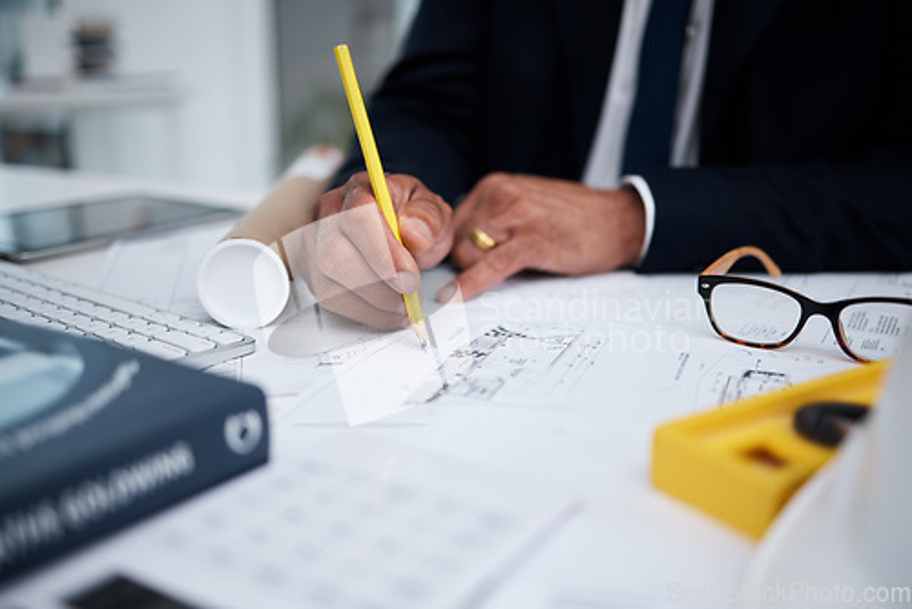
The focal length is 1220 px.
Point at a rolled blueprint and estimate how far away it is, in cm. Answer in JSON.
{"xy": [259, 248], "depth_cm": 68.4}
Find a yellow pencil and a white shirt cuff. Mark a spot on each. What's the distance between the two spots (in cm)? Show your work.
Yellow pencil: at (376, 172), depth ≈ 66.3 cm
White shirt cuff: at (646, 210), depth ≈ 80.6 cm
Offset in the image plane ≈ 17.0 cm
Depth offset = 80.6 − 66.3 = 14.3 cm
Straight-line distance = √(offset in the image plane² + depth offset²) = √(17.0² + 14.3²) = 22.2 cm
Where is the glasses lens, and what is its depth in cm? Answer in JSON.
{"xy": [754, 312], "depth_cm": 70.2}
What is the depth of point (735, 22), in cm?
89.1
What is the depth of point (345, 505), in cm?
48.3
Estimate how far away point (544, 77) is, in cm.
101.2
